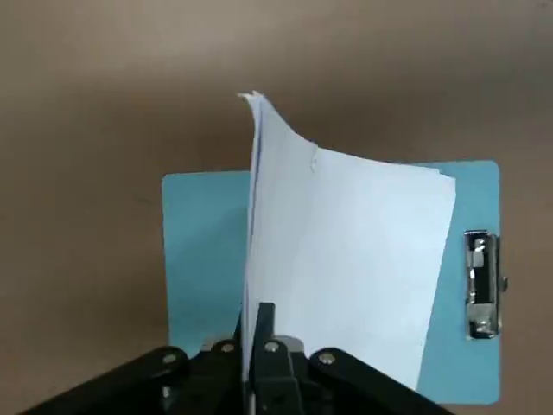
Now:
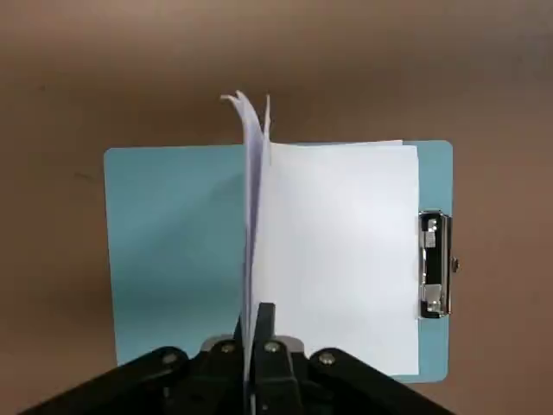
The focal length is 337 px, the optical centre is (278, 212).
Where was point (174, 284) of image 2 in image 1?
[224, 299]
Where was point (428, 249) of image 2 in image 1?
[475, 268]
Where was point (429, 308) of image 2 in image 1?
[478, 328]
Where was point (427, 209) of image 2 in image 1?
[473, 229]
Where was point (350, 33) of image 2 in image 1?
[393, 59]
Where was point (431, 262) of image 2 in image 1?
[480, 281]
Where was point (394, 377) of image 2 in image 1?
[442, 397]
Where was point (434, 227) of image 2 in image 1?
[481, 247]
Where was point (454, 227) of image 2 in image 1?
[503, 247]
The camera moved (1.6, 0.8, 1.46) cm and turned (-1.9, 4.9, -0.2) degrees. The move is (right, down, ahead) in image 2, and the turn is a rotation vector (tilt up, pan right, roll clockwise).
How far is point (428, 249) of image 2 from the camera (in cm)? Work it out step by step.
Same point in image 1: (475, 268)
Lens distortion: small
Corrected for the turn = (475, 268) rotated by (1.9, -4.9, 0.2) degrees = (437, 255)
Shift in x = 437 - 428 = 9 px, too small to triangulate
Estimated depth ≈ 29.7 cm
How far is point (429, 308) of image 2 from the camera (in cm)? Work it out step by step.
Same point in image 1: (478, 328)
Lens distortion: small
Corrected for the turn = (478, 328) rotated by (1.9, -4.9, 0.2) degrees = (439, 311)
Shift in x = 439 - 429 = 10 px
Pixels from centre = 439 - 278 = 161 px
Depth = (focal length * move right - pixels from centre * move ahead) / shift = (337 * 1.6 - 161 * 1.46) / 10 = (539.2 - 235.06) / 10 = 304.14 / 10 = 30.4 cm
